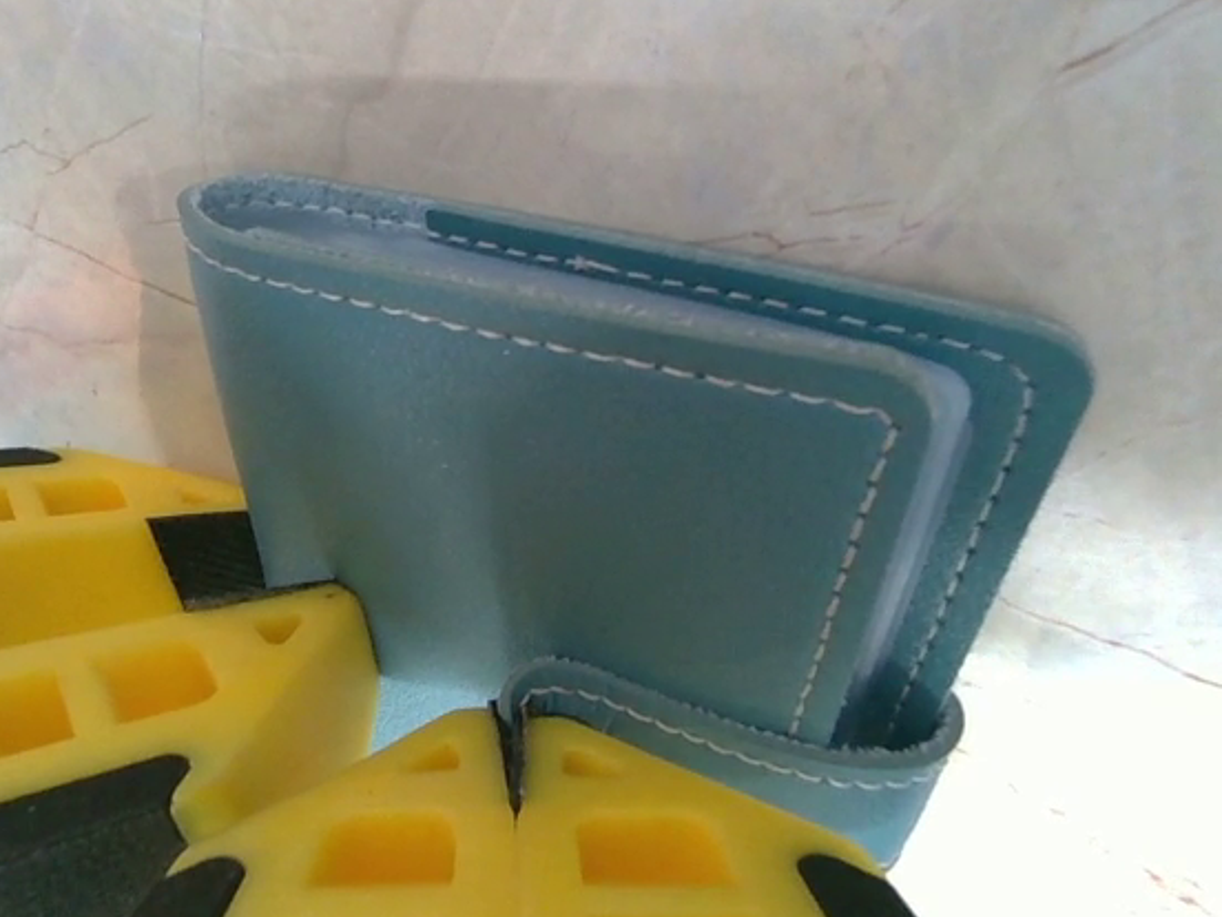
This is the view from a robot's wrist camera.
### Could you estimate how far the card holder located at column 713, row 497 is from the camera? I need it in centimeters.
7.1 centimeters

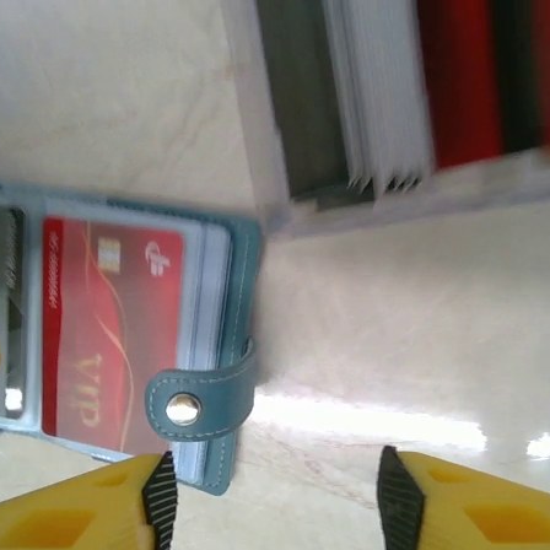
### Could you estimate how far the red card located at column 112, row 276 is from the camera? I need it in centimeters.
17.0 centimeters

